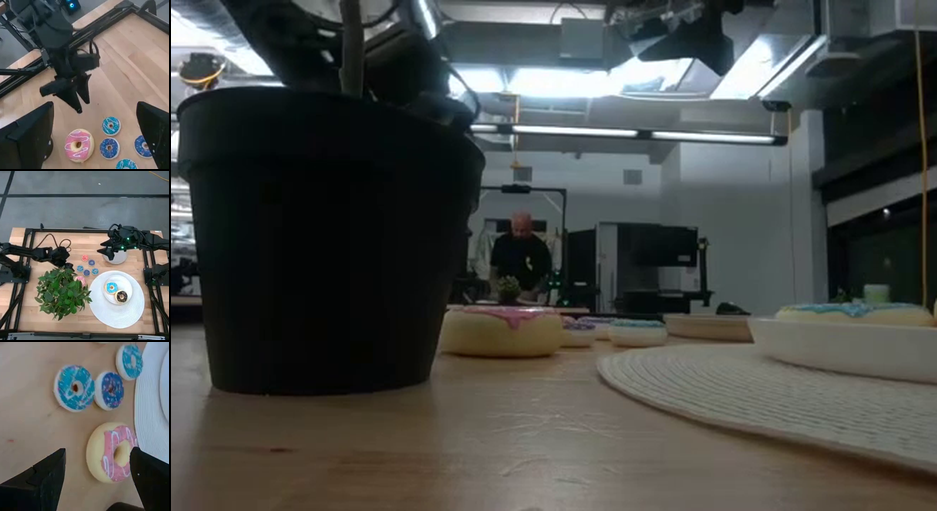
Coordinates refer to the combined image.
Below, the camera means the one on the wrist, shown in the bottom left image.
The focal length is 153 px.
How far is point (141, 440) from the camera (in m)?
0.27
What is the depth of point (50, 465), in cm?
7.4
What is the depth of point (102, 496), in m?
0.22
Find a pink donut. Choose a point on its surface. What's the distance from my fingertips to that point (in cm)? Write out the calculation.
Where the fingertips would meet: at (92, 454), depth ≈ 11.0 cm
Pink donut: at (111, 459), depth ≈ 18.3 cm
Ahead = object depth - fingertip depth = 18.3 - 11.0 = 7.3 cm
Right of the fingertips ≈ 2.9 cm
Down from the fingertips ≈ 1.9 cm
Distance = √(ahead² + right² + down²) = √(7.3² + 2.9² + 1.9²) = 8.1 cm
